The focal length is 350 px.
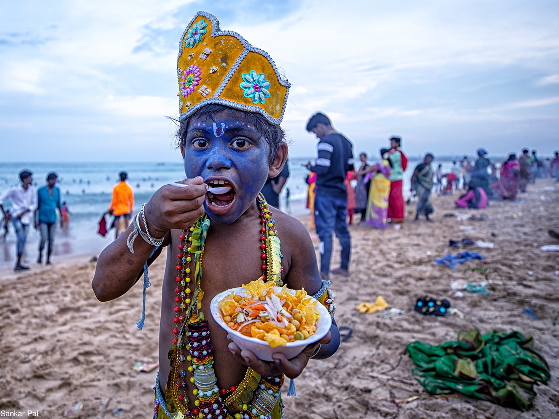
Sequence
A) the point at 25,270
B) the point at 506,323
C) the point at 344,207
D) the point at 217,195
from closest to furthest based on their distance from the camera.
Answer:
the point at 217,195 < the point at 506,323 < the point at 344,207 < the point at 25,270

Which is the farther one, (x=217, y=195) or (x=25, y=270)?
(x=25, y=270)

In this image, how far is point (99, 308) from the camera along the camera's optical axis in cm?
573

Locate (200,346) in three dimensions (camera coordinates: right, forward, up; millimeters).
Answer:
(-353, 1584, -615)

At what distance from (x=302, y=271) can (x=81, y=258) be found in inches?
384

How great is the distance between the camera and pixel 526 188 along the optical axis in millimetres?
23795

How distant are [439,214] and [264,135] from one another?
1439 centimetres

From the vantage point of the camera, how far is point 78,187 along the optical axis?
31.7 m

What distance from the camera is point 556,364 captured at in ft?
12.2

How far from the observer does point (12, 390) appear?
3.57 meters

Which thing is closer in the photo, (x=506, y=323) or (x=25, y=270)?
(x=506, y=323)

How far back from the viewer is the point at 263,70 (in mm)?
1669

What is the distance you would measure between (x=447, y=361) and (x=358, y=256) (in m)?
4.76

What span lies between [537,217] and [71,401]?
1448 cm

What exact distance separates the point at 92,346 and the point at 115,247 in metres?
3.83

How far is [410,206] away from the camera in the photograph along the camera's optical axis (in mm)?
17511

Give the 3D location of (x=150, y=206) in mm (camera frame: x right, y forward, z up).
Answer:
(-497, 1357, 13)

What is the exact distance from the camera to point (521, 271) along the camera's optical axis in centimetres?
664

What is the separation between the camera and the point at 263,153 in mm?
1656

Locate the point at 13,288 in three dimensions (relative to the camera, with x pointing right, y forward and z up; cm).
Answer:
(-510, 674, -152)

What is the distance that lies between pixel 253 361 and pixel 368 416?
2.49m

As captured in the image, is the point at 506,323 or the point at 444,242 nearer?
the point at 506,323

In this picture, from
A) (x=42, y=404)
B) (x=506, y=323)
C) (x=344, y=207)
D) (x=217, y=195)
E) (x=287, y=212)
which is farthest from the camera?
(x=287, y=212)
